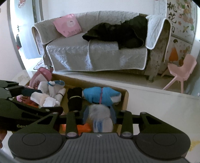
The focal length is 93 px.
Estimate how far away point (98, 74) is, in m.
1.134
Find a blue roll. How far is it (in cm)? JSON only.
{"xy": [100, 95], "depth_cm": 21.3}
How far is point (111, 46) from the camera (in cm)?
82.9
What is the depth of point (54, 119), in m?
0.073
